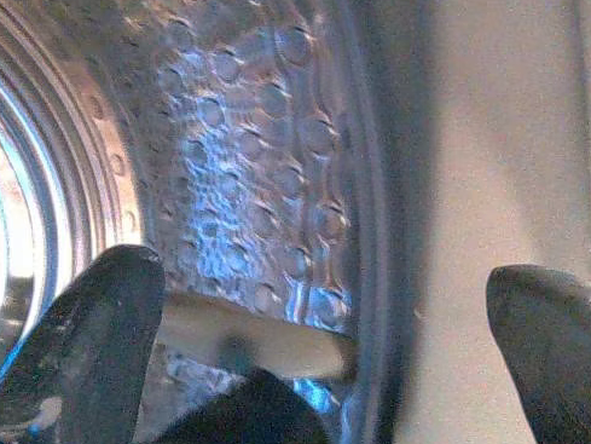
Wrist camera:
(1) Between the steel drum at column 239, row 168 and the surface at column 204, row 64, what's the distance?
Solution: 8.1 cm.
(2) Out of the surface at column 567, row 382 and the steel drum at column 239, row 168, which is closer in?
Solution: The surface at column 567, row 382.
(3) Can you estimate how far the surface at column 232, row 36 is from the surface at column 62, row 316?
Solution: 29.7 cm.
(4) What's the depth to the surface at column 310, row 201?
Solution: 31.3 cm.
(5) What's the distance to the surface at column 276, row 48 from the camera position?
Solution: 30.4 cm.
(6) Measure the straight-line distance from the surface at column 34, row 142 to the surface at column 276, row 48.
Solution: 29.6 cm.
